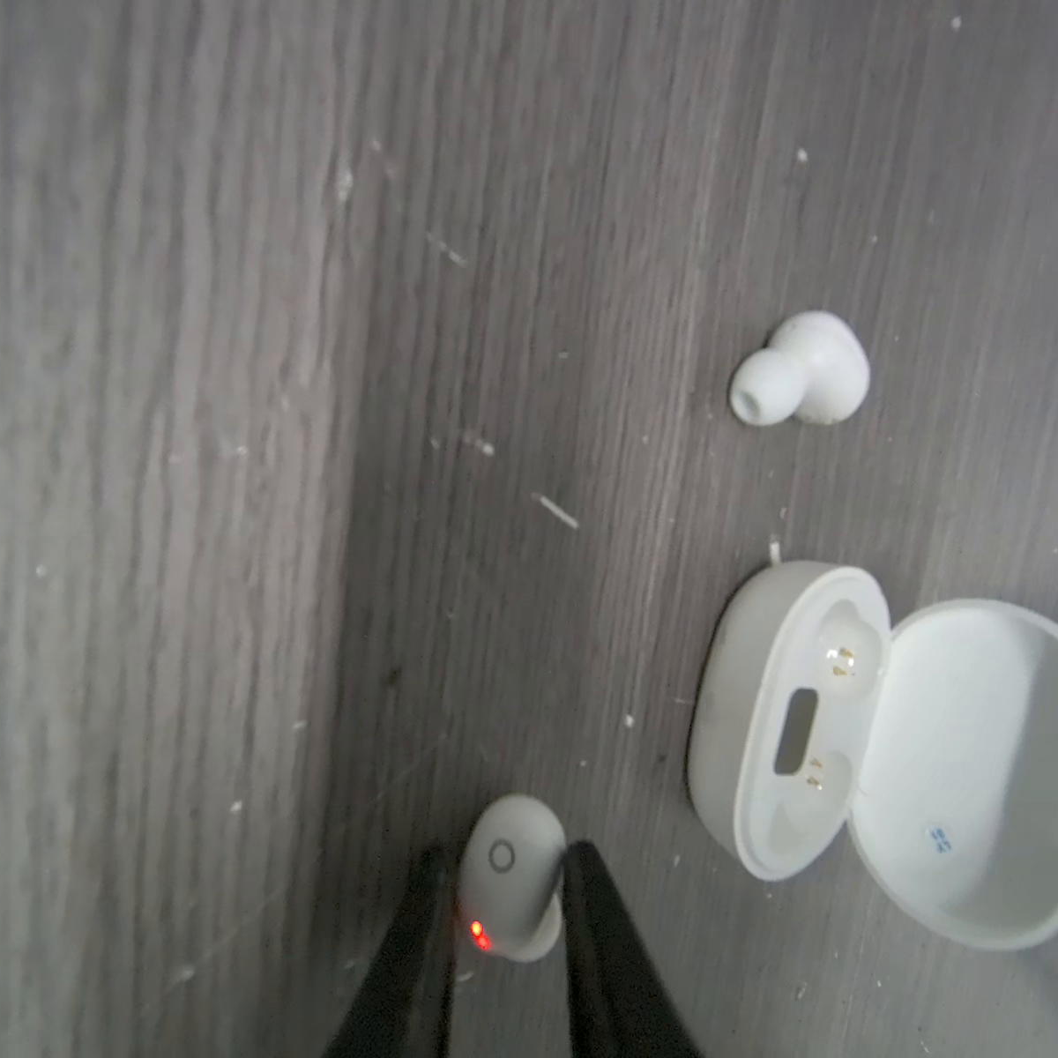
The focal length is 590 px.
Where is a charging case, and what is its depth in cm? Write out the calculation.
Pixel: (948, 729)
Edges: (873, 877), (954, 600)
Apparent span = sqrt((954 - 873)^2 + (877 - 600)^2) = 289 px
Physical span ≈ 5.7 cm
Depth = focal length * physical span / apparent span = 590 * 5.7 / 289 = 11.6 cm
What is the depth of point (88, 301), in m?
0.065
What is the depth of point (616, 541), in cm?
10.6
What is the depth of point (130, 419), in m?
0.068
